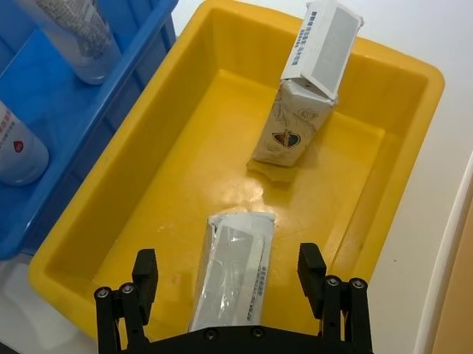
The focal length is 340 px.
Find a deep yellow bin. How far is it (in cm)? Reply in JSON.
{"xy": [172, 170], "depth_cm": 28.7}
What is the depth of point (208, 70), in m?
0.294
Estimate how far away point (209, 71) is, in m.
0.298
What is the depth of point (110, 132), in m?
0.257
